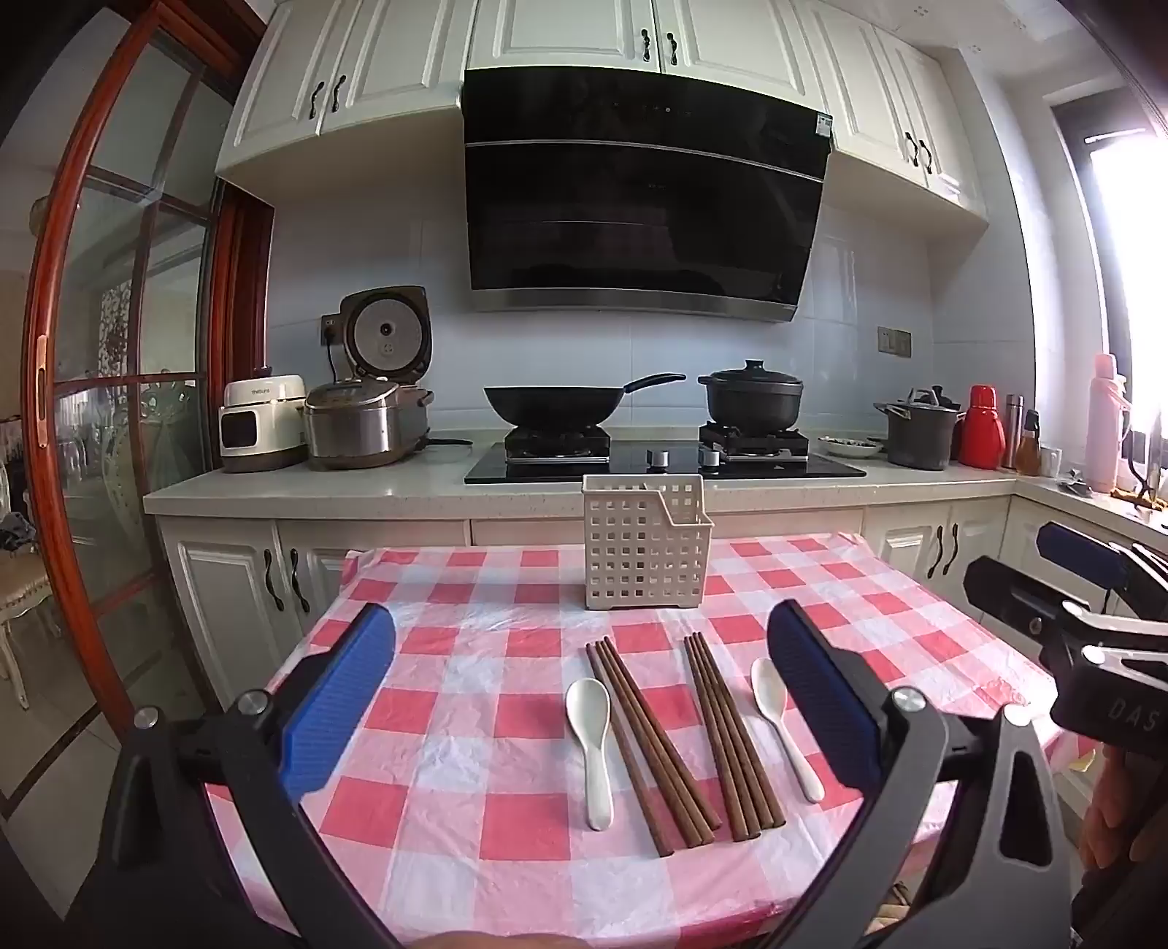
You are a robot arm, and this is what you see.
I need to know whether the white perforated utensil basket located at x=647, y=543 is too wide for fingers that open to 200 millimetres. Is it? No.
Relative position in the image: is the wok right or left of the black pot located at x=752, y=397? Left.
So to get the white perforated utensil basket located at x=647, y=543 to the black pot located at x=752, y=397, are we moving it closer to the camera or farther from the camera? Farther.
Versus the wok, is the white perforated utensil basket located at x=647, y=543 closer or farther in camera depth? Closer.
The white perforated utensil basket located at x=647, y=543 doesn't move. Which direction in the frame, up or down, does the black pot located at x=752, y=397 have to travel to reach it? Down.
